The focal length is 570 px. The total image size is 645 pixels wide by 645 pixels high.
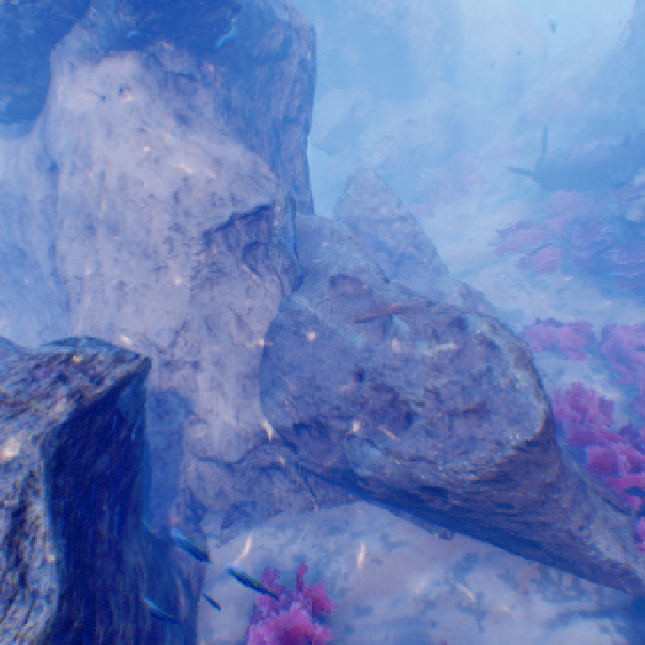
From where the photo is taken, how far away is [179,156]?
8.93 m

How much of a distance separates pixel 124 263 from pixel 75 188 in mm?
1664

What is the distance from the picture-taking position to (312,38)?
12981mm

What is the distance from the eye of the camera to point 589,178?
57.4 feet

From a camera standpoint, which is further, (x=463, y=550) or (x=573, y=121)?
(x=573, y=121)

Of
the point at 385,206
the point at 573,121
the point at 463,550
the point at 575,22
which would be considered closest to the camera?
the point at 463,550

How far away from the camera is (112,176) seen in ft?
29.0

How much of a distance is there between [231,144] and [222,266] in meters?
2.31

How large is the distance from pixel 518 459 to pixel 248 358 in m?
4.04

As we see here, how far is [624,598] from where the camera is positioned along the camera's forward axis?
6.66 m

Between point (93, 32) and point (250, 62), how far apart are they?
11.3 feet

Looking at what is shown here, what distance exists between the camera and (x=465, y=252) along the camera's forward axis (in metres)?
18.6

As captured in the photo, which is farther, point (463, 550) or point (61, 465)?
point (463, 550)

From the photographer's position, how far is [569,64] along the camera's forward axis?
25.9m

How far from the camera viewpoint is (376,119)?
80.5 feet

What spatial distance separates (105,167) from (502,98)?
27.8 metres

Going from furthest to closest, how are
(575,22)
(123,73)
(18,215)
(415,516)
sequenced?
1. (575,22)
2. (18,215)
3. (123,73)
4. (415,516)

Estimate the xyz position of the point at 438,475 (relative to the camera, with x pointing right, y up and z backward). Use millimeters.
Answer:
(1317, -1707, -6731)

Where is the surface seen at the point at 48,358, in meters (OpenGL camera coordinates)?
(-2.38, -0.29, -4.93)

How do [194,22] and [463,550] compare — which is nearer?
[463,550]

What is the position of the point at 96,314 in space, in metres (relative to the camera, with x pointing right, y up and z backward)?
(-3.61, 0.17, -9.01)

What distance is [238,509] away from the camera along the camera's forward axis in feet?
28.5

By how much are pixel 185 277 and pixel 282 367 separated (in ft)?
6.91
